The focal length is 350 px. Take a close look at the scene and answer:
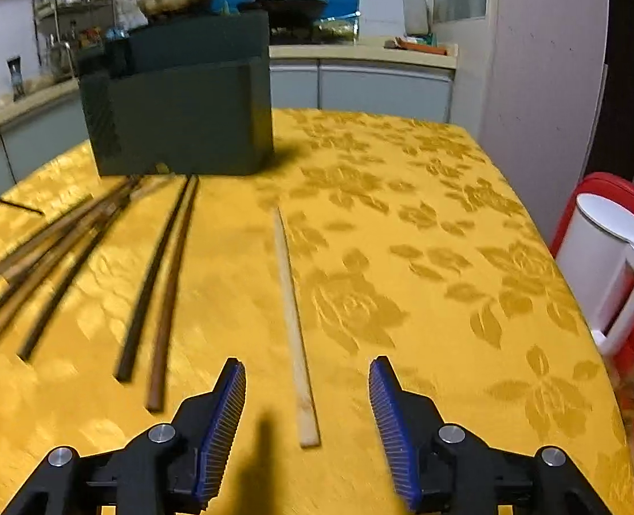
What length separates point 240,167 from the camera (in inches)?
13.09

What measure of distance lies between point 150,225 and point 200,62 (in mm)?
183

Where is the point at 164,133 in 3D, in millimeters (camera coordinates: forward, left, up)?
(319, 153, 129)

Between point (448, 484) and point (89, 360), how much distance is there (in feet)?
0.578

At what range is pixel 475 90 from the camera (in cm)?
70.5

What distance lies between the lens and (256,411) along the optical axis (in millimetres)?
139

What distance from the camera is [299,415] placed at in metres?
0.137

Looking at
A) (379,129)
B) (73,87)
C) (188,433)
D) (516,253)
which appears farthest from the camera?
(73,87)

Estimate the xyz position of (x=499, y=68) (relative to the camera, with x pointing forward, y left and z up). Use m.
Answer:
(0.612, -0.394, 0.415)

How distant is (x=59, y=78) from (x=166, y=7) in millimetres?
548

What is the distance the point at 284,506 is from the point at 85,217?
289mm

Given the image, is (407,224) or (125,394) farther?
(407,224)

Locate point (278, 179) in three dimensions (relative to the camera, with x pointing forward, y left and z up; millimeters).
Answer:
(329, 36, 74)

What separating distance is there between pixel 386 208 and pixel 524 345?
0.159 m

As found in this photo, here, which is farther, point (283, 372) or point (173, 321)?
point (173, 321)

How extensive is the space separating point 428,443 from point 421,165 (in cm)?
34.4

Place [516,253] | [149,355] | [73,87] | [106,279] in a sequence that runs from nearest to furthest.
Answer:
[149,355]
[106,279]
[516,253]
[73,87]

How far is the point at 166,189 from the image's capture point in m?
0.319

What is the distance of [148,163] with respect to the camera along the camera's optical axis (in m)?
0.344

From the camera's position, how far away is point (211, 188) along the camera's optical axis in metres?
0.318

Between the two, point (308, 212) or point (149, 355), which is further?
point (308, 212)

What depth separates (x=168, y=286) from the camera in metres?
0.199

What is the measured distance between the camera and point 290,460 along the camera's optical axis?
0.395 ft
